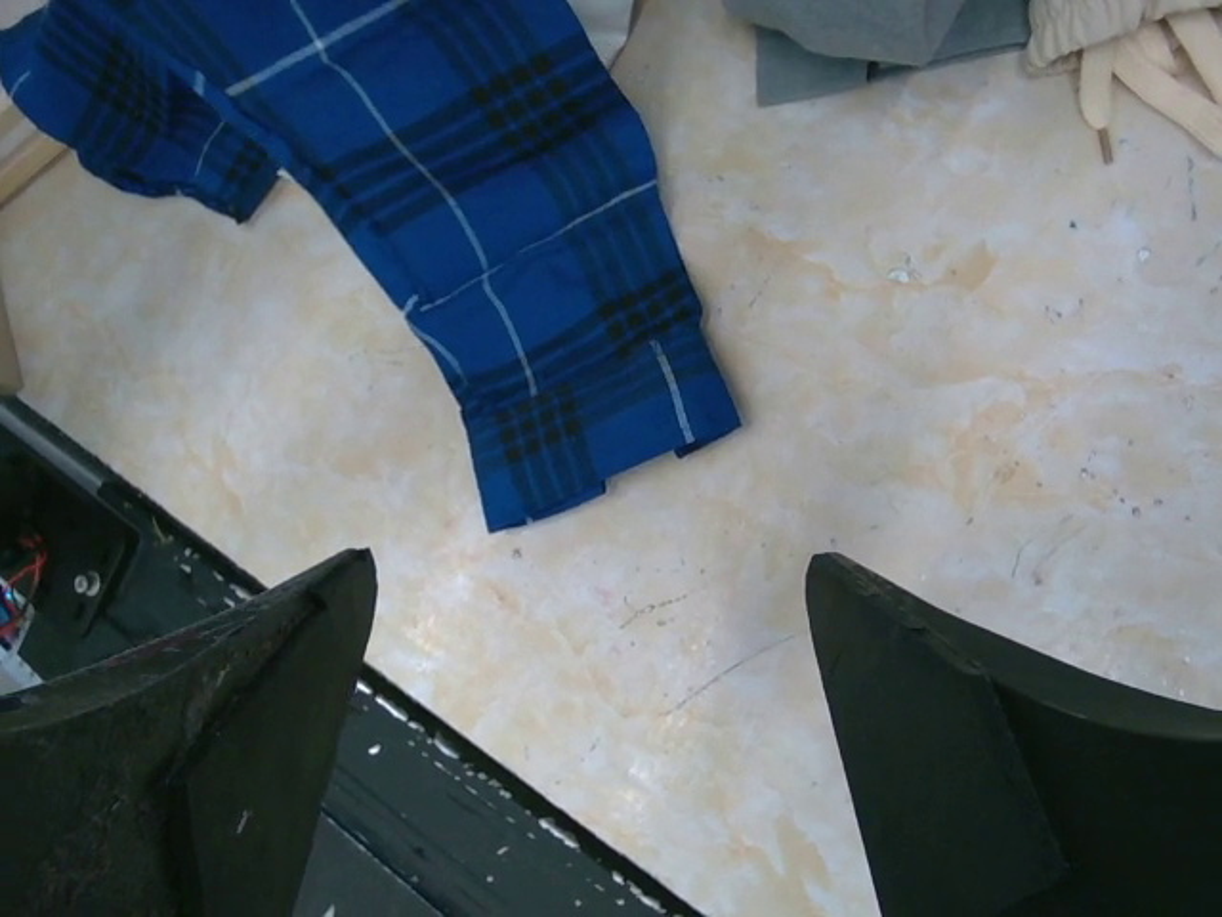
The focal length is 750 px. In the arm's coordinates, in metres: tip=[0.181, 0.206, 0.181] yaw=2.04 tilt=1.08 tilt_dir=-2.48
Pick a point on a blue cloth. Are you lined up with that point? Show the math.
Blue cloth: pixel (464, 138)
Going straight down, the gripper lands at: (739, 583)
Gap right in the picture ≈ -0.100 m
Gap up in the picture ≈ 0.184 m
Picture right, in the arm's axes = (cos(yaw), sin(yaw)) = (cos(2.04), sin(2.04)) = (-0.452, 0.892)
Picture up, in the arm's axes = (-sin(yaw), cos(yaw)) = (-0.892, -0.452)
Move = gap right · picture right + gap up · picture up = -0.100 · (-0.452, 0.892) + 0.184 · (-0.892, -0.452) = (-0.119, -0.172) m
New position = tip + move = (0.181, 0.206) + (-0.119, -0.172) = (0.062, 0.034) m
Length of the move = √((-0.119)² + (-0.172)²) = 0.209 m
Lined up (within 0.02 m)? 0.209 ≥ 0.02, so no
